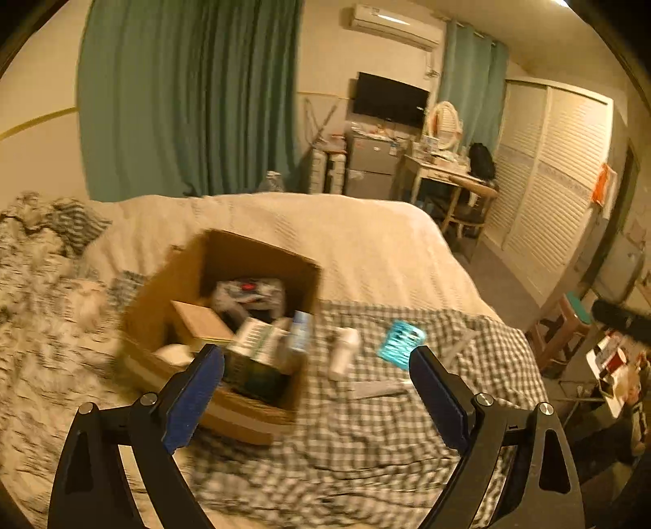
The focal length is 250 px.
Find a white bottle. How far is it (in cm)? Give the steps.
Position in the image: (344, 354)
Edge pixels: (330, 351), (355, 357)
Span in pixels = √((355 - 330)² + (357 - 351)²) = 26 px
Actual span ≈ 4.5 cm
Depth = focal length · actual span / span in pixels = 250 · 4.5 / 26 = 43.3 cm
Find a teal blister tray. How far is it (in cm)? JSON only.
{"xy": [401, 344], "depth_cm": 46.1}
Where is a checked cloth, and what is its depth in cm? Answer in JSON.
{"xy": [366, 440], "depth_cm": 31.7}
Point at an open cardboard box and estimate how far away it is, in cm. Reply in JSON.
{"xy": [163, 326], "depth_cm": 33.6}
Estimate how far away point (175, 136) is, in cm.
154.9
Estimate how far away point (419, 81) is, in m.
1.712
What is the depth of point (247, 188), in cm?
237.5
